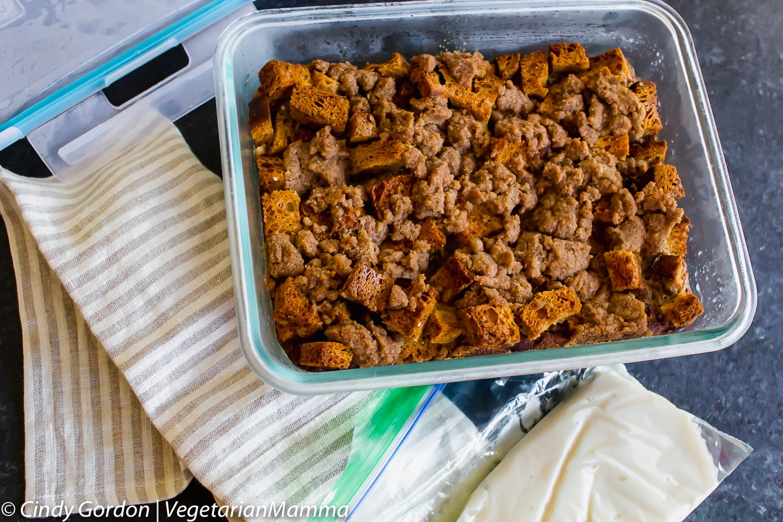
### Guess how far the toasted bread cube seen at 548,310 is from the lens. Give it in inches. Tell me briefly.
About 16 inches.

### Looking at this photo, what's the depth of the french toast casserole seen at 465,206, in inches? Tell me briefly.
Roughly 17 inches.

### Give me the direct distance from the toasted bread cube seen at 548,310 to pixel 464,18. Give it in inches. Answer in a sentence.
The distance is about 6 inches.

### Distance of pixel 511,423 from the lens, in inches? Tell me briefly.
Roughly 19 inches.

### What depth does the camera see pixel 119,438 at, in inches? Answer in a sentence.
The camera is 18 inches from pixel 119,438.

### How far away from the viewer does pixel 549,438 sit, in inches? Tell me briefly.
Looks like 19 inches.

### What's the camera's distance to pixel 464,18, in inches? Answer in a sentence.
It's about 18 inches away.

